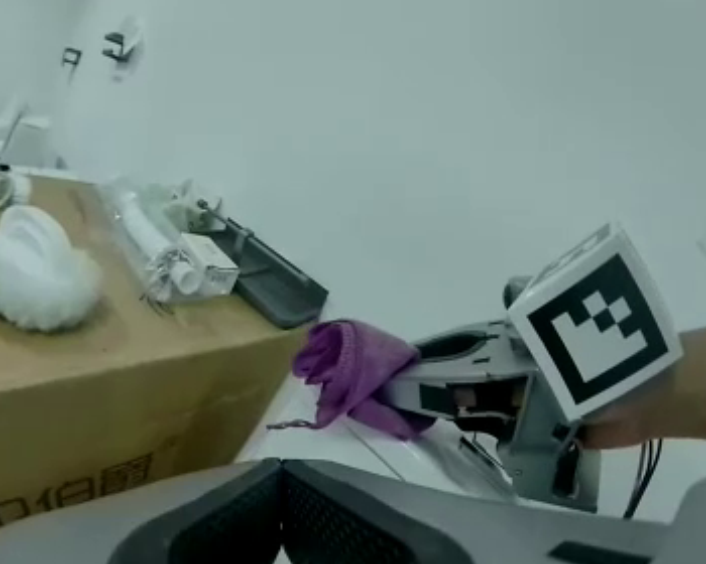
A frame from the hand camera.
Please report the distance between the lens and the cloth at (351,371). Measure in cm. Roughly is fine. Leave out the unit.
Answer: 20
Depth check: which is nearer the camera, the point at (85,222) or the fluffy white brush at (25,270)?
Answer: fluffy white brush at (25,270)
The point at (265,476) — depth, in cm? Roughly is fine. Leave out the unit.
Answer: 8
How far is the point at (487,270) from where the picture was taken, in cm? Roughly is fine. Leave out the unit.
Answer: 41
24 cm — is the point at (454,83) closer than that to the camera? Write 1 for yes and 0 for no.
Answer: 0
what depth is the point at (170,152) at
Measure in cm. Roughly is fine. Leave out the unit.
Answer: 72
